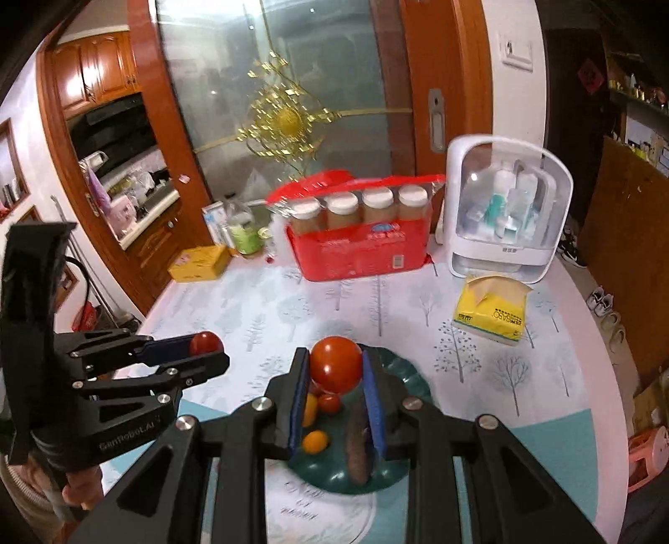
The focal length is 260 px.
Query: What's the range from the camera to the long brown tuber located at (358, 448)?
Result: It's 287 millimeters away.
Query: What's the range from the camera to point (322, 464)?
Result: It's 300 millimeters away.
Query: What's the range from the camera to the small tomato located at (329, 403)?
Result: It's 347 millimeters away.
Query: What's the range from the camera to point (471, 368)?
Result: It's 373 millimeters away.
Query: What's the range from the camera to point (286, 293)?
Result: It's 575 millimeters away.
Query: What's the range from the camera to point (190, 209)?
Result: It's 721 millimeters away.
